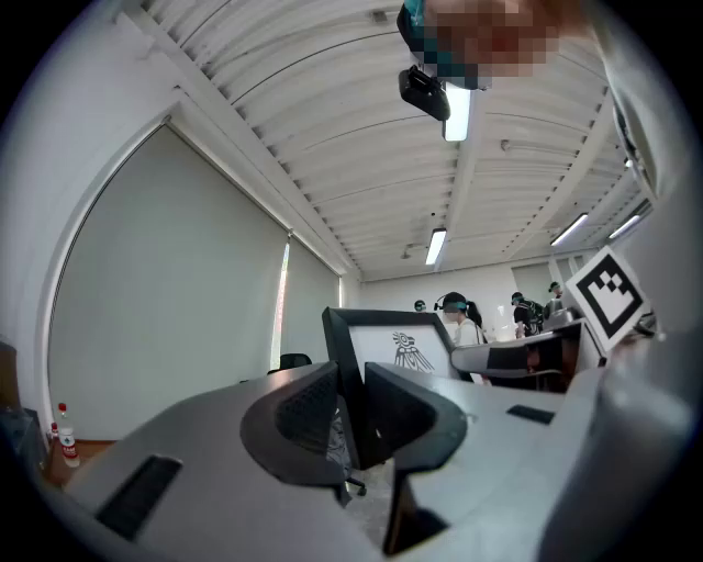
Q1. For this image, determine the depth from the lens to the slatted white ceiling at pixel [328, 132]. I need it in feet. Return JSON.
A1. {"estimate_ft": 4.1}

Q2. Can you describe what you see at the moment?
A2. I see my gripper's dark jaws near a framed picture of a bird-like figure, in a white room with large window blinds, ceiling lights and a few people in the background.

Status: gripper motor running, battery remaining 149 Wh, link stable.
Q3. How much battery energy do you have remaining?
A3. 149 Wh

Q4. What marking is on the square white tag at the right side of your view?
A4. It has a black and white blocky pattern, like a fiducial marker.

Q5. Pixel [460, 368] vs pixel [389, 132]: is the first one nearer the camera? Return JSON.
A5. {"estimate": true}

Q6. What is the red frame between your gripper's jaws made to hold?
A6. The frame there is black rather than red, and it holds a white sheet with a dark drawing on it.

